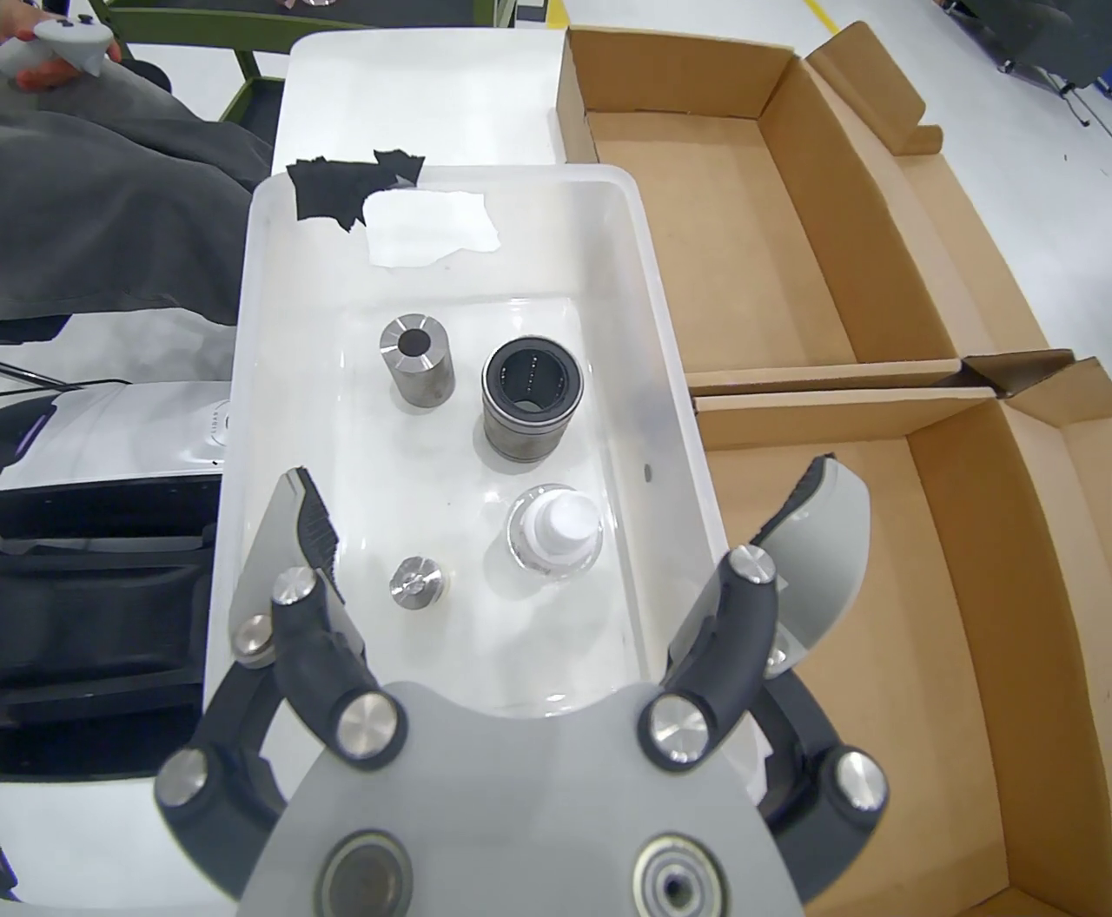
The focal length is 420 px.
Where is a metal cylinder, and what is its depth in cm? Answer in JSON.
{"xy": [414, 352], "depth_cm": 24.3}
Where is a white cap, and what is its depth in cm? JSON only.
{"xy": [561, 524], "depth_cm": 12.8}
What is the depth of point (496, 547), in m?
0.251
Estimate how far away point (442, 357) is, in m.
0.233
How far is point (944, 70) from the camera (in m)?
1.785
